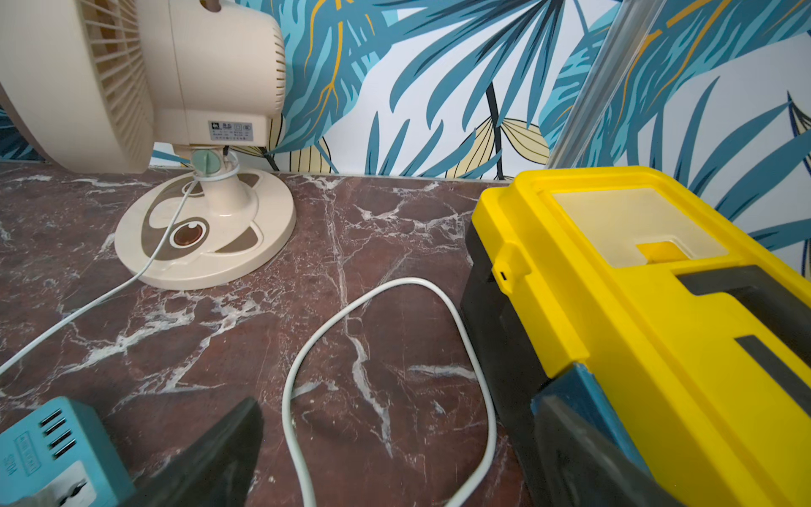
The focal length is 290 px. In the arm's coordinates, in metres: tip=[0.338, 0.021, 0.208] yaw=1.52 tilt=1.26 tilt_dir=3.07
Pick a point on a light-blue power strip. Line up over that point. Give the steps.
Light-blue power strip: pixel (83, 476)
Spot straight below the gripper: (382, 499)
Error right in the image ≈ -0.213 m
Error up in the image ≈ 0.003 m
Image right, in the arm's axes = (cos(yaw), sin(yaw)) = (cos(1.52), sin(1.52)) = (0.051, 0.999)
Image up, in the arm's axes = (-sin(yaw), cos(yaw)) = (-0.999, 0.051)
Move = error right * image right + error up * image up = -0.213 * (0.051, 0.999) + 0.003 * (-0.999, 0.051) = (-0.014, -0.213) m
Target = tip + move = (0.338, 0.021) + (-0.014, -0.213) = (0.324, -0.192) m
Length of the move = sqrt((-0.014)^2 + (-0.213)^2) = 0.213 m
Lined up to begin with (within 0.02 m)? 0.213 >= 0.02, so no
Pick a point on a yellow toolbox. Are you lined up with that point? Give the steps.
Yellow toolbox: pixel (643, 289)
Spot straight below the gripper: (382, 499)
Error right in the image ≈ 0.136 m
Error up in the image ≈ 0.067 m
Image right, in the arm's axes = (cos(yaw), sin(yaw)) = (cos(1.52), sin(1.52)) = (0.051, 0.999)
Image up, in the arm's axes = (-sin(yaw), cos(yaw)) = (-0.999, 0.051)
Move = error right * image right + error up * image up = 0.136 * (0.051, 0.999) + 0.067 * (-0.999, 0.051) = (-0.060, 0.139) m
Target = tip + move = (0.338, 0.021) + (-0.060, 0.139) = (0.278, 0.160) m
Length of the move = sqrt((-0.060)^2 + 0.139^2) = 0.151 m
Lined up (within 0.02 m)? 0.151 >= 0.02, so no
